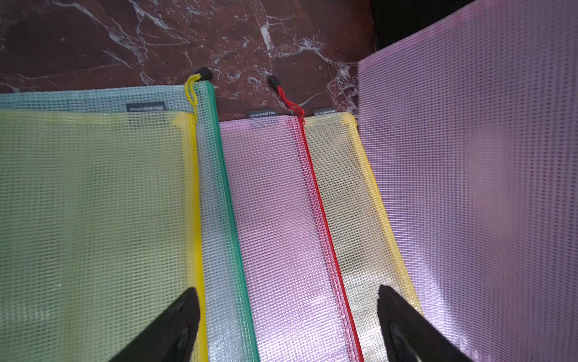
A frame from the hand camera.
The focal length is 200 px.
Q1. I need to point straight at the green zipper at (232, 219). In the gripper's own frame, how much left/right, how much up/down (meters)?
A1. 0.056 left / 0.038 down

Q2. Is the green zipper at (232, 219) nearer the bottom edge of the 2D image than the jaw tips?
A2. no

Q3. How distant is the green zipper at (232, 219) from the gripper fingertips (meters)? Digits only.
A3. 0.124

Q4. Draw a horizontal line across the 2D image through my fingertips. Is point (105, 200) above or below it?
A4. above

